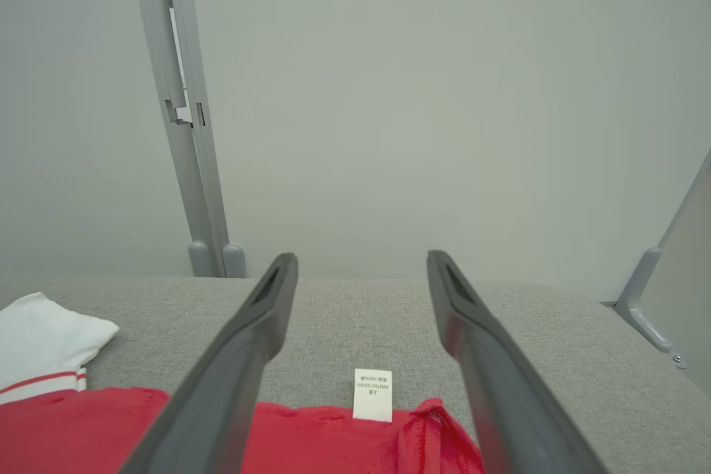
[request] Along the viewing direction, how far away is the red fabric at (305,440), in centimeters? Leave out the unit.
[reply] 19.1
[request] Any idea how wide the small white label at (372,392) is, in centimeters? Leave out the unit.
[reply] 2.5
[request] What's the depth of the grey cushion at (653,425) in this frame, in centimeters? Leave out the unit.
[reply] 22.3
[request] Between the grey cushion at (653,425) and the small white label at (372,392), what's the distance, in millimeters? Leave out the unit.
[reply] 207
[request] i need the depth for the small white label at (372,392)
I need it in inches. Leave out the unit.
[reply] 8.5
